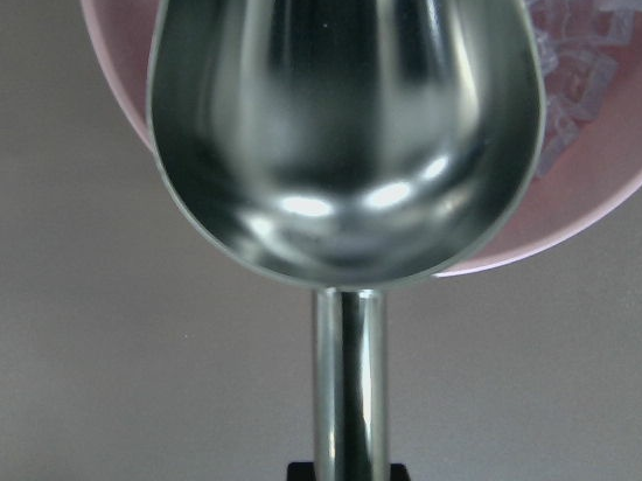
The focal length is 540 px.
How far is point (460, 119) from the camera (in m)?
0.142
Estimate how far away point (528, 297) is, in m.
0.263
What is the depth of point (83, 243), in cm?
25.9
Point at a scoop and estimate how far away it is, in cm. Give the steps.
Pixel: (346, 130)
Edges: (176, 200), (515, 200)
Apparent span = 515 - 176 = 339 px
Actual span ≈ 8.2 cm
Depth = focal length · actual span / apparent span = 540 · 8.2 / 339 = 13.1 cm
